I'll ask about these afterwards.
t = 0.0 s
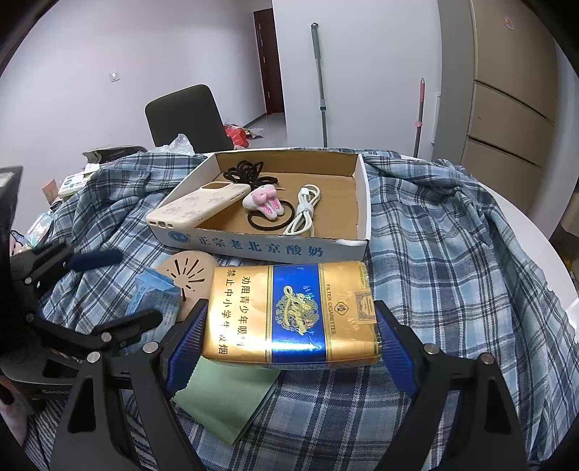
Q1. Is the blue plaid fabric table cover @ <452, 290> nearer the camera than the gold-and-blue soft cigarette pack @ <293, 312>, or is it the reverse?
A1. That would be the gold-and-blue soft cigarette pack.

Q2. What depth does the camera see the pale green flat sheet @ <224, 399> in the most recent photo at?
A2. Roughly 4.8 inches.

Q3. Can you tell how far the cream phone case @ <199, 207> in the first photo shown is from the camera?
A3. The depth is 8.9 inches.

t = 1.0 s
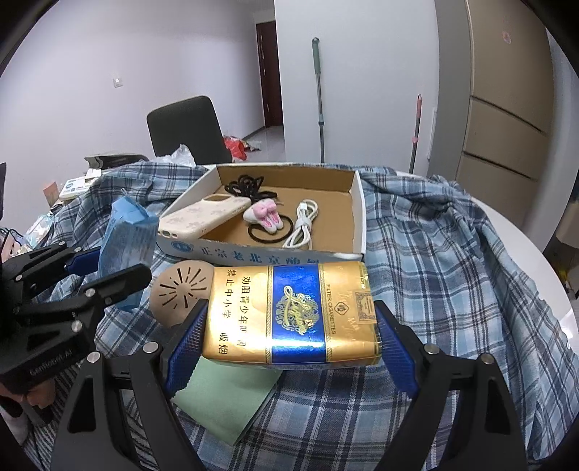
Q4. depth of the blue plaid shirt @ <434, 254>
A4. 9.0 inches.

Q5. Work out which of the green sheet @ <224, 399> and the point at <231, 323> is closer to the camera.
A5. It looks like the point at <231, 323> is nearer.

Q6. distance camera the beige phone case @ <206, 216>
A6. It's roughly 9.6 inches from the lens.

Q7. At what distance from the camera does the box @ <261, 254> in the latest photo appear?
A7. 8.1 inches.

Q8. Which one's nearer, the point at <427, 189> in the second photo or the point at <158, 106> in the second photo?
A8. The point at <427, 189> in the second photo, it seems.

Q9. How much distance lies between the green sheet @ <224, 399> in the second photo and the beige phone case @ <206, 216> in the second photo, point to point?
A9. They're about 7.5 inches apart.

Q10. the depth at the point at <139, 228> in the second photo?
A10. About 4.6 inches.

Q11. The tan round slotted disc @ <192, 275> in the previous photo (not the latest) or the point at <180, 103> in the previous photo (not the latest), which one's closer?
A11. The tan round slotted disc @ <192, 275> in the previous photo (not the latest), by the look of it.

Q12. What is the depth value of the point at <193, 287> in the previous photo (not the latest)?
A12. 7.3 inches from the camera.

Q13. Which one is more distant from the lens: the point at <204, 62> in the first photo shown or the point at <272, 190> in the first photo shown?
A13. The point at <204, 62> in the first photo shown, by depth.

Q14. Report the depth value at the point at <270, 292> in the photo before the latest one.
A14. The camera is 4.3 inches from the point at <270, 292> in the photo before the latest one.

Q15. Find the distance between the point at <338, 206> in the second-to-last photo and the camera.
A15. 10.7 inches or so.

